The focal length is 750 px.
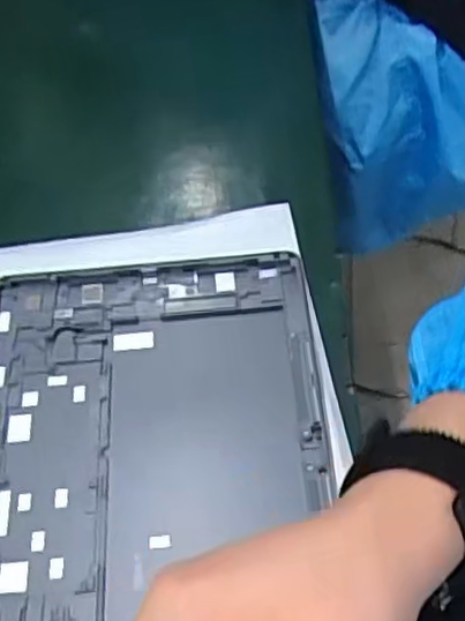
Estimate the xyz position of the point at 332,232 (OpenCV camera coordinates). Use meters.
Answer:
(0.119, -0.087, 0.910)

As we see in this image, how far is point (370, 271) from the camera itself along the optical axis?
47.22 inches

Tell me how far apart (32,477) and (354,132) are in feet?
1.952

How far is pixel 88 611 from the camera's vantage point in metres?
0.303

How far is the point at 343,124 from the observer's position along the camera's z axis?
82.8cm

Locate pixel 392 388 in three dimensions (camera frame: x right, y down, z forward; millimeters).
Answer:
(274, 135, 1267)

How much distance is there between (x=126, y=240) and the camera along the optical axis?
448mm

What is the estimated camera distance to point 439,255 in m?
1.288

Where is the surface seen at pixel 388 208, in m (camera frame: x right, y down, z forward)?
(0.184, -0.115, 0.909)

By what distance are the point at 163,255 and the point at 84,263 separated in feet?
0.140

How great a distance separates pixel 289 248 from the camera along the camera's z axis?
429 mm

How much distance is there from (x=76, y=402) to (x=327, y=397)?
12.4 cm

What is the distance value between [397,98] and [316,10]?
115 mm

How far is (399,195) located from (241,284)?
0.515 metres

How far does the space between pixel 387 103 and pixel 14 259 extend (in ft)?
1.662

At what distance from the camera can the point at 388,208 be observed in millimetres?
909

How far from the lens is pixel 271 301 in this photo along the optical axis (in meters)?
0.413

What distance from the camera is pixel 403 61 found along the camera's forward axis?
80.1 centimetres
